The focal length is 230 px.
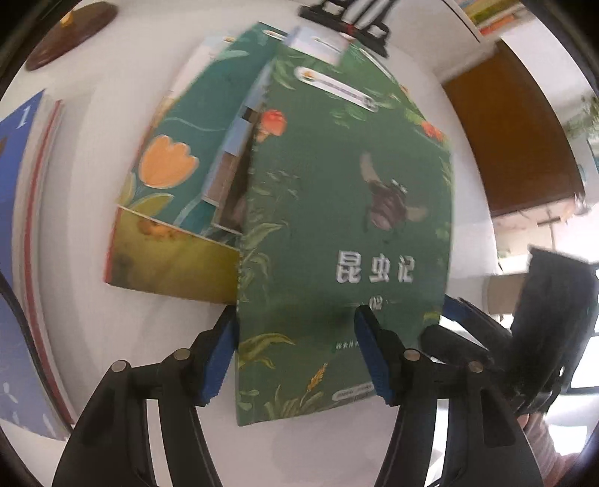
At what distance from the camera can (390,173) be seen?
128 millimetres

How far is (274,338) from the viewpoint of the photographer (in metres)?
0.106

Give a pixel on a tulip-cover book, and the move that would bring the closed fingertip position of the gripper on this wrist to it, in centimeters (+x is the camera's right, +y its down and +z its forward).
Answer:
[168, 187], offset (-6.5, -6.6, -2.9)

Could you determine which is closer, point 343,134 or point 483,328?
point 343,134

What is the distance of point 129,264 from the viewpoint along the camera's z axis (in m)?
0.093

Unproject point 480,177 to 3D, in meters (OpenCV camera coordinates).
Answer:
(0.378, -0.147, 0.342)

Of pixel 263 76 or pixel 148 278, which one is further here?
pixel 263 76

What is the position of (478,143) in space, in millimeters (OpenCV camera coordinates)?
(383, -222, 334)

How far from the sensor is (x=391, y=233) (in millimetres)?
130

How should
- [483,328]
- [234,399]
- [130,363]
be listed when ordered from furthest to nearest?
[483,328]
[234,399]
[130,363]

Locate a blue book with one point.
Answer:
(14, 262)

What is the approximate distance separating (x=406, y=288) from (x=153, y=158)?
0.171 m

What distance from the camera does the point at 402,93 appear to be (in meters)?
0.192

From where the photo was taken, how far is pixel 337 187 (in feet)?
0.372

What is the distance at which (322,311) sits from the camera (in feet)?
0.377

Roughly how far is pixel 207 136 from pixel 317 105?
6.3 centimetres

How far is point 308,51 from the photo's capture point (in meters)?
0.143

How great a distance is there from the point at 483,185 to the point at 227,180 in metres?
0.488

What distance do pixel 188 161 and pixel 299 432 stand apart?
186 mm
